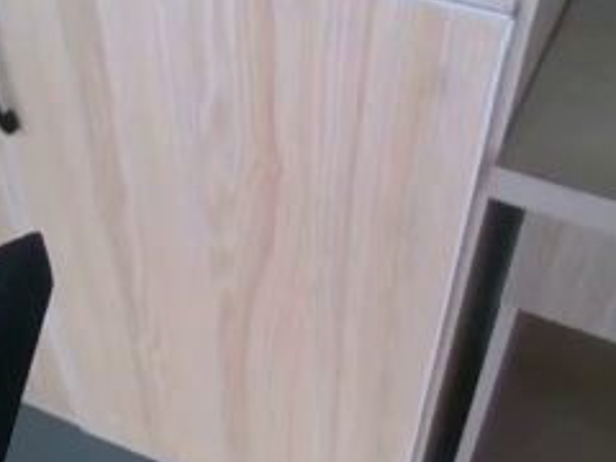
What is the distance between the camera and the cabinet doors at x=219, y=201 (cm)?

73.4

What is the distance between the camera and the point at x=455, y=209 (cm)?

62.7

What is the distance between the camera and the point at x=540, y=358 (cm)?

115.2

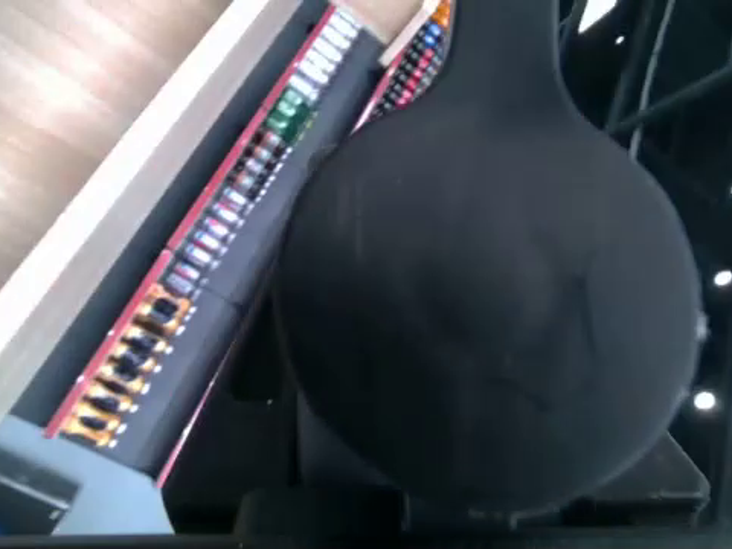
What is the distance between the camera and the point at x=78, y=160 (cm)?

52.5

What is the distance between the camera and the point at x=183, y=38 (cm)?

62.5

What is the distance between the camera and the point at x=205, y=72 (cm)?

46.6

